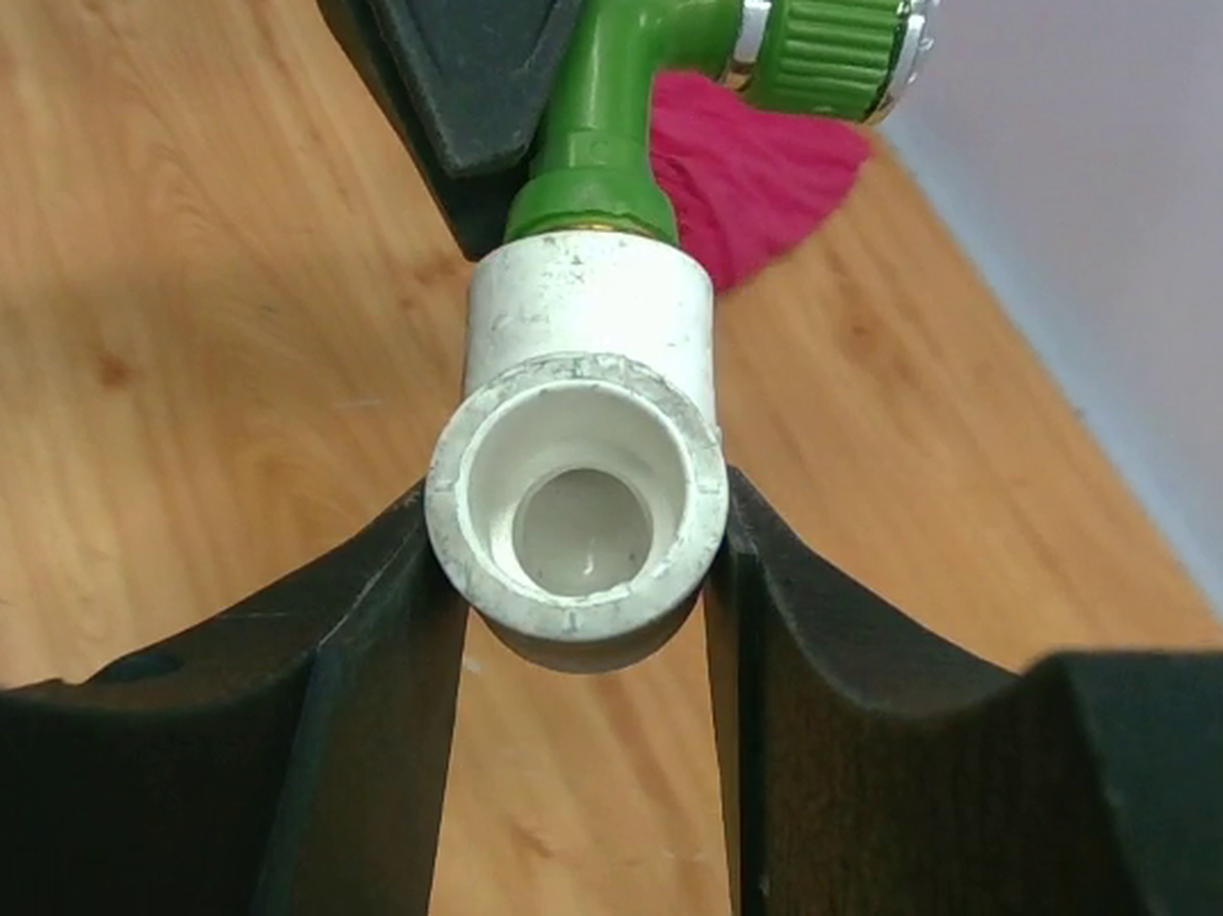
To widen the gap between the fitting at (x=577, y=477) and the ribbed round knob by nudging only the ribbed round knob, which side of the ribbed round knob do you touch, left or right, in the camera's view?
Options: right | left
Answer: left
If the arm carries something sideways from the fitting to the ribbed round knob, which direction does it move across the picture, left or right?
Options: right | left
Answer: right
